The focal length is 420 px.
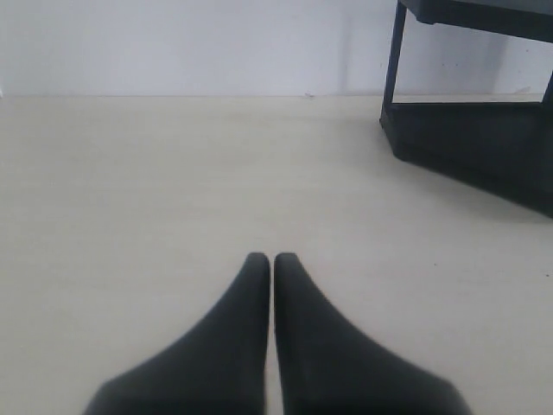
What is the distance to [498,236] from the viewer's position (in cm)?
39.2

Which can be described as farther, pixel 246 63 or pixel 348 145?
pixel 246 63

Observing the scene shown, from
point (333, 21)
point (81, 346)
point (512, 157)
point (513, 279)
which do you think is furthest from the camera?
point (333, 21)

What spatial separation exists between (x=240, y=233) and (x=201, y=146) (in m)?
0.183

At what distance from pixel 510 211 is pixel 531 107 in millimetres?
241

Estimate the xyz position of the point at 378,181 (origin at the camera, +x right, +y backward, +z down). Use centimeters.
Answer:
(11.6, -47.4, -0.8)

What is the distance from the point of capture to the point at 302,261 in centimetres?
37.7

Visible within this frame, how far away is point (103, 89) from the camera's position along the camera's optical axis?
69.6 centimetres

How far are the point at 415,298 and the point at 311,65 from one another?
0.425 m

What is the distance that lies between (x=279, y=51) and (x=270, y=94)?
0.237 ft

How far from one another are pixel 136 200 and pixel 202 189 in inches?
2.79

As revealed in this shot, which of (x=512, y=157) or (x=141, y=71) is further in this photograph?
(x=141, y=71)

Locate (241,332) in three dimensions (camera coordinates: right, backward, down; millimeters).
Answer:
(-6, -74, 25)

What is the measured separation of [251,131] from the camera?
585mm

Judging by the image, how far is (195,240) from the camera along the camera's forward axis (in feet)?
1.320

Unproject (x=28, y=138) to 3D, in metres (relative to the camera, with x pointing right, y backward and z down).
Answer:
(-0.331, -0.578, -0.067)

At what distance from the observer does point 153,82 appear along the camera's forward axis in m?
0.683

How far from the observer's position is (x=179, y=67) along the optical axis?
665 millimetres

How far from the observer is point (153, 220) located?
0.429 meters

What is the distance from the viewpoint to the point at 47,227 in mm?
422

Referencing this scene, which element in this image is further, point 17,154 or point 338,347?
point 17,154

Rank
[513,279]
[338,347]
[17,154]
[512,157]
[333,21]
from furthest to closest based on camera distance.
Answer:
1. [333,21]
2. [17,154]
3. [512,157]
4. [513,279]
5. [338,347]

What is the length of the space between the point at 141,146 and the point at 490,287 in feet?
1.401
